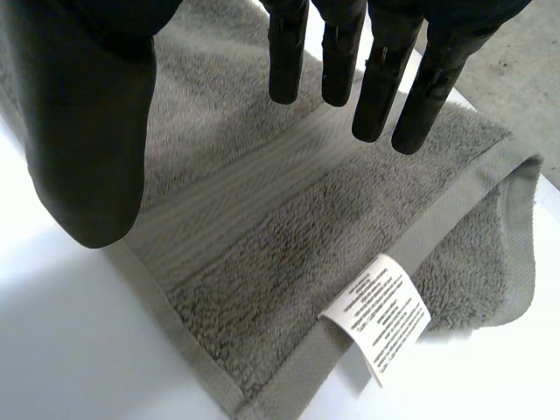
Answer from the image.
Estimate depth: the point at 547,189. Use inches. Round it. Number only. 22
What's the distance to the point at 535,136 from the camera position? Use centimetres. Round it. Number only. 59
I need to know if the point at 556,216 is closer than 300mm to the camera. no
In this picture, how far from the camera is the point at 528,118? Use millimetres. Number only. 585
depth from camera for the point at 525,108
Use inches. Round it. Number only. 23
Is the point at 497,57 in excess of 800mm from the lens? no
